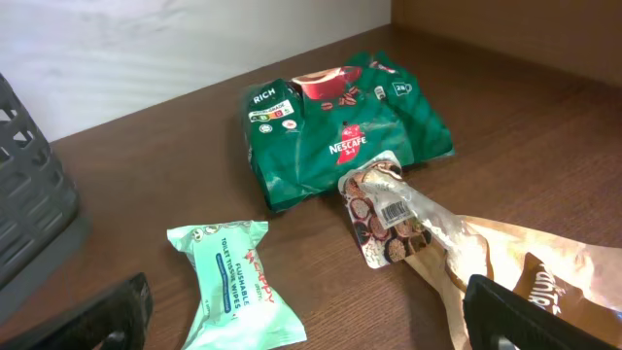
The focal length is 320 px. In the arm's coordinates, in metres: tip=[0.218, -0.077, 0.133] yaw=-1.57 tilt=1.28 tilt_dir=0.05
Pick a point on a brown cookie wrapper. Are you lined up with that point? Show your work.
Brown cookie wrapper: pixel (549, 290)
Where the gripper would land if lowered vertically: below the image
Offset right in the image ≈ 0.140 m
Offset up in the image ≈ 0.056 m
Image right, in the arm's axes = (cos(yaw), sin(yaw)) = (cos(-1.57), sin(-1.57)) = (0.001, -1.000)
Image up, in the arm's axes = (-sin(yaw), cos(yaw)) = (1.000, 0.001)
Move = offset right × image right + offset up × image up = 0.140 × (0.001, -1.000) + 0.056 × (1.000, 0.001) = (0.056, -0.140) m
Goal = tip + move = (0.218, -0.077) + (0.056, -0.140) = (0.274, -0.217) m
Length of the move = √(0.056² + (-0.140)²) = 0.151 m
Lined up (within 0.02 m)? 0.151 ≥ 0.02, so no
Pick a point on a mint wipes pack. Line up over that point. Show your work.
Mint wipes pack: pixel (233, 282)
Where the gripper would land if lowered vertically: below the image
Offset right in the image ≈ -0.068 m
Offset up in the image ≈ 0.065 m
Image right, in the arm's axes = (cos(yaw), sin(yaw)) = (cos(-1.57), sin(-1.57)) = (0.001, -1.000)
Image up, in the arm's axes = (-sin(yaw), cos(yaw)) = (1.000, 0.001)
Move = offset right × image right + offset up × image up = -0.068 × (0.001, -1.000) + 0.065 × (1.000, 0.001) = (0.065, 0.068) m
Goal = tip + move = (0.218, -0.077) + (0.065, 0.068) = (0.283, -0.009) m
Length of the move = √(0.065² + 0.068²) = 0.094 m
Lined up to begin with (within 0.02 m)? 0.094 ≥ 0.02, so no
